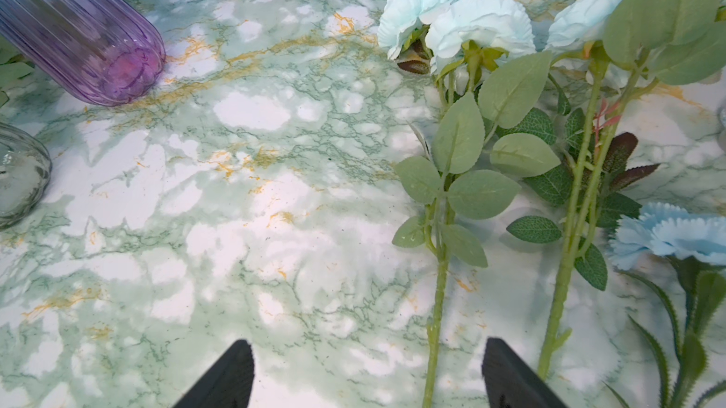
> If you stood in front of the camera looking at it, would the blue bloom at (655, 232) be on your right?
No.
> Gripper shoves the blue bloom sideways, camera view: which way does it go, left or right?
Right.
